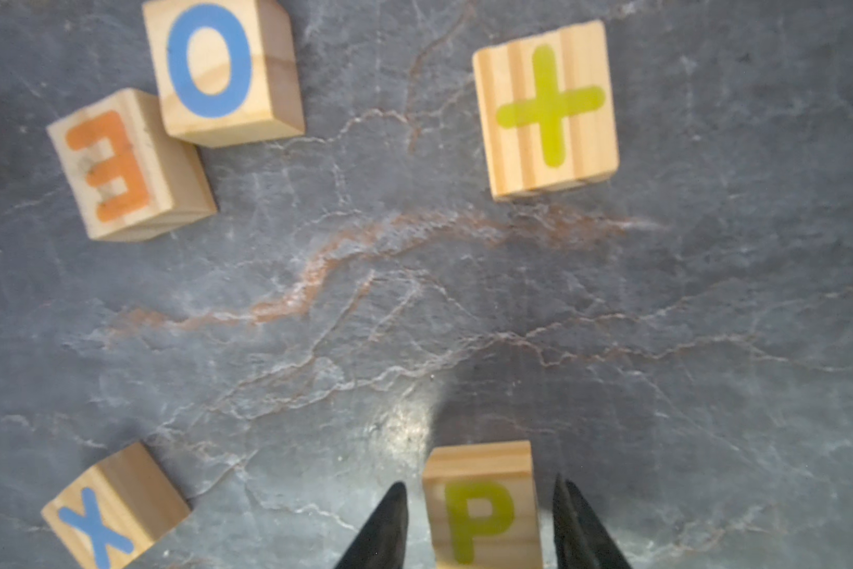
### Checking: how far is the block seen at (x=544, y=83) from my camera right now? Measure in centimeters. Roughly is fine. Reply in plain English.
The distance from the camera to the block seen at (x=544, y=83) is 8 cm.

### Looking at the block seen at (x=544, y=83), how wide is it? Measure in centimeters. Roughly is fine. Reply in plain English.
The true width of the block seen at (x=544, y=83) is 3 cm.

